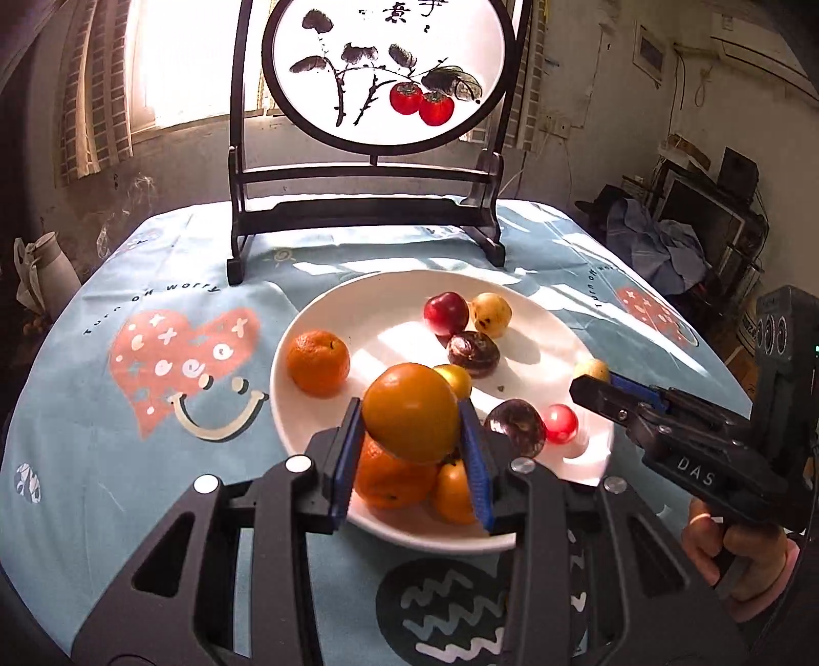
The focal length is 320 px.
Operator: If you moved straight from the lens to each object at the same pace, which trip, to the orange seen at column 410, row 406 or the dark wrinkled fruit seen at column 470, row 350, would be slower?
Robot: the dark wrinkled fruit
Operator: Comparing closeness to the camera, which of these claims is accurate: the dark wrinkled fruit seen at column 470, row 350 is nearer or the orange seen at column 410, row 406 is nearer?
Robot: the orange is nearer
